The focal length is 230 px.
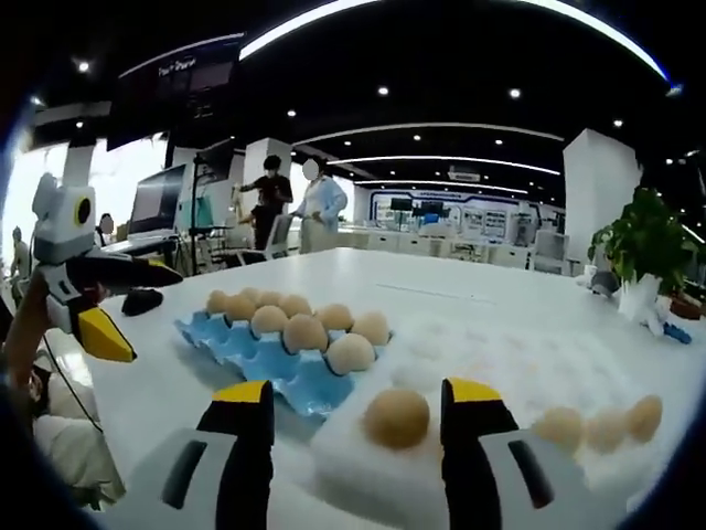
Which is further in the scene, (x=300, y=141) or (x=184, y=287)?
(x=300, y=141)

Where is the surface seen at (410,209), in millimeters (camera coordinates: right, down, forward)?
(1378, -1659, 5682)

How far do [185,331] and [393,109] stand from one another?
4120 millimetres

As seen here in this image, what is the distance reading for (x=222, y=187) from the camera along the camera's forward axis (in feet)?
14.000

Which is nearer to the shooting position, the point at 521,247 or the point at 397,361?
the point at 397,361

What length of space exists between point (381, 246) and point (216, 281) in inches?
100.12

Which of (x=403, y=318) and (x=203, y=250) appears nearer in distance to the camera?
(x=403, y=318)

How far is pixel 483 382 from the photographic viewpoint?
0.158 m

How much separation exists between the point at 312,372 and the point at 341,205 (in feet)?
7.299

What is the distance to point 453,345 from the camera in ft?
0.732

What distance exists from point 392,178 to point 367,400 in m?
6.525

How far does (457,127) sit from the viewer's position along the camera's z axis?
3.439 metres

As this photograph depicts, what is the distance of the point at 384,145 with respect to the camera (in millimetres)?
4863

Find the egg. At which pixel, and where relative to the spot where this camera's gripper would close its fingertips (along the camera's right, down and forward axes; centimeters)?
(397, 417), offset (1.1, 2.5, -1.7)

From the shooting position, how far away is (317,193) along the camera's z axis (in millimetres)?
2263

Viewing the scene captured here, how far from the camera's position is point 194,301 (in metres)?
0.378

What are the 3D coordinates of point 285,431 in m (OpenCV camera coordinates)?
(-0.054, 0.119, 0.141)

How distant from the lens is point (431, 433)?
110 millimetres
